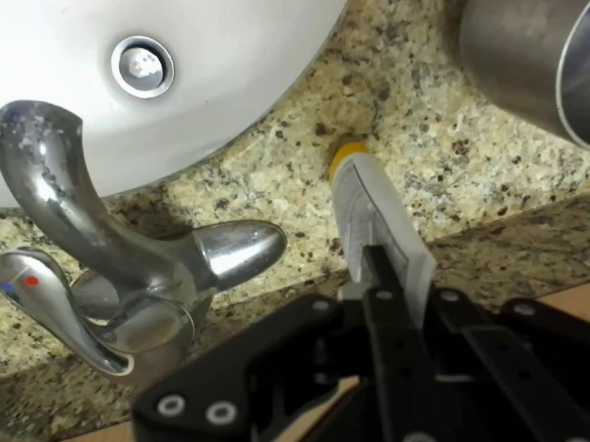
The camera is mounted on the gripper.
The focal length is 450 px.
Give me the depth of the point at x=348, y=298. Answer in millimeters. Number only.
136
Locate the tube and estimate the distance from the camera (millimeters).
x=378, y=196, 178mm
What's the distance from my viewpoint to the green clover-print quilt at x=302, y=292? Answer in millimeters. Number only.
not in the image
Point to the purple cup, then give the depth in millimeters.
no purple cup in view
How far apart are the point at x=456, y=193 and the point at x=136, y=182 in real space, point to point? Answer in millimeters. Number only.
222
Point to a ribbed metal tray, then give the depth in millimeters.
ribbed metal tray not visible
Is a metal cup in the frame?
yes
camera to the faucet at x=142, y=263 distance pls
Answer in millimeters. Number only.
258
